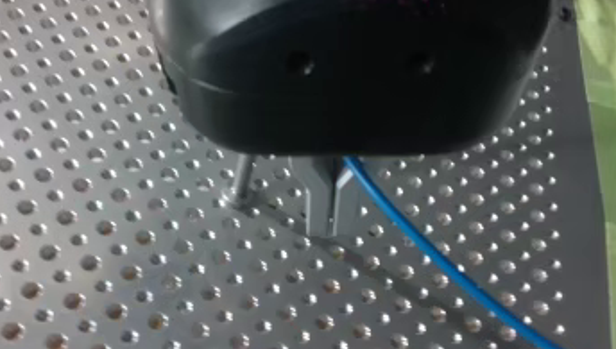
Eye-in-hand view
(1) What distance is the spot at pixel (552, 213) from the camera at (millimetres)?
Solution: About 344mm.
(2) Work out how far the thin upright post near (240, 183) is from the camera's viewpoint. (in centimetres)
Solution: About 28.5cm.
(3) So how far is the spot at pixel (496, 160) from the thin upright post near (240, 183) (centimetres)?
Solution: About 17.3cm.
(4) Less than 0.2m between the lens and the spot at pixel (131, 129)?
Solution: No.
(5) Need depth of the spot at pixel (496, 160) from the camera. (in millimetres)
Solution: About 356mm.
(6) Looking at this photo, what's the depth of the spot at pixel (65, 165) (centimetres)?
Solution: About 28.8cm.
